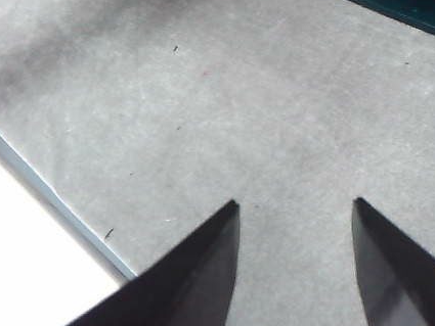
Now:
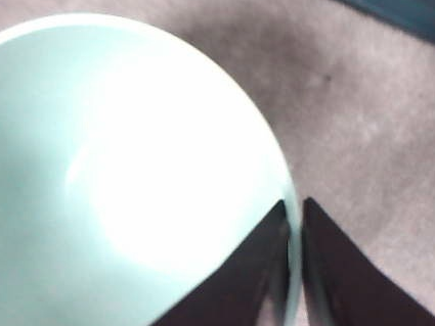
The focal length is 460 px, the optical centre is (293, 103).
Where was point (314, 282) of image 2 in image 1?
on the gripper
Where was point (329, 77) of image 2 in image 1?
[406, 62]
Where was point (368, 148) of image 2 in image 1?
[425, 97]
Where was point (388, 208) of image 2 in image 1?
[434, 127]
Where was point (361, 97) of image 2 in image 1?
[423, 72]
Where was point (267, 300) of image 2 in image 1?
on the gripper
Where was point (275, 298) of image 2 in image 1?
on the gripper
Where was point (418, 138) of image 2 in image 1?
out of view
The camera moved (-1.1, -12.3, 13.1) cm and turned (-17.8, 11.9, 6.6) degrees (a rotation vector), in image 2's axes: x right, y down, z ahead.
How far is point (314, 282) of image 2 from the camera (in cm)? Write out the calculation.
In image 1: it moves with the camera, so can't triangulate
Depth ≈ 9.6 cm
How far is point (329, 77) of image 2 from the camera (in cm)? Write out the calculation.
In image 1: (406, 62)
Lens distortion: small
Without the rotation = (406, 62) rotated by (17.8, -11.9, -6.6) degrees = (299, -96)
Parallax in y = -96 - 77 = -173 px
Pixels from centre = -96 - 103 = -199 px
Depth = (focal length · move down - pixels from centre · move ahead) / parallax = (460 · (-12.3) - (-199) · 13.1) / (-173) = (-5658 - (-2606.9)) / (-173) = -3051.1 / (-173) = 17.6 cm
